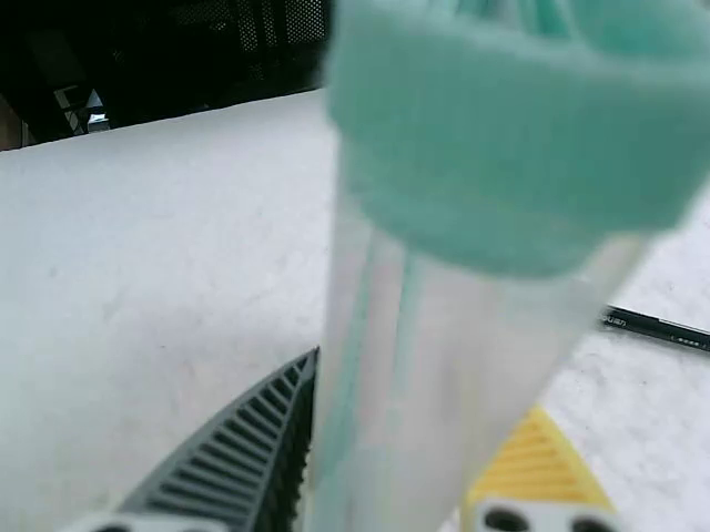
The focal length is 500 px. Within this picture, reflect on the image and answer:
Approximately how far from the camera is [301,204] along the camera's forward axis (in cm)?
35.1

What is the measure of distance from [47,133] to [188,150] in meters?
1.149

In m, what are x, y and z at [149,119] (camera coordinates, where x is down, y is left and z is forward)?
(-0.174, 0.244, 0.591)

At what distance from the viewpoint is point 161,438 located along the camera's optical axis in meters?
0.234

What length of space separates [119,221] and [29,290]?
71 millimetres

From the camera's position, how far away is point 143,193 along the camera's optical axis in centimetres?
36.3

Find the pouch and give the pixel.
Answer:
[444, 277]

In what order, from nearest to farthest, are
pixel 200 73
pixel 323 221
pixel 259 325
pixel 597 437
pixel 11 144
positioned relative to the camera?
pixel 597 437, pixel 259 325, pixel 323 221, pixel 200 73, pixel 11 144

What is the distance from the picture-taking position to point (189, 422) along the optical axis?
0.239m

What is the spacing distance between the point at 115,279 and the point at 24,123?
118.2 centimetres

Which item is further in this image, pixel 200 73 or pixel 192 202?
pixel 200 73

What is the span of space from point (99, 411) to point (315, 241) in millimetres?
154

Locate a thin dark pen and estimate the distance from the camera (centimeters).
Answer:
[657,328], 26.5 centimeters

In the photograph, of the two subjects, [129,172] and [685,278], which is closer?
[685,278]

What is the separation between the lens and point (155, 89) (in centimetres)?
56.4

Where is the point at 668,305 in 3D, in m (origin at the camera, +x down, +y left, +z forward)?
(0.022, -0.176, 0.284)

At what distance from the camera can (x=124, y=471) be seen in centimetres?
22.3

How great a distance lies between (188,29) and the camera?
1.693 ft

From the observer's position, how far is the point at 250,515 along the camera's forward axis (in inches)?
3.13
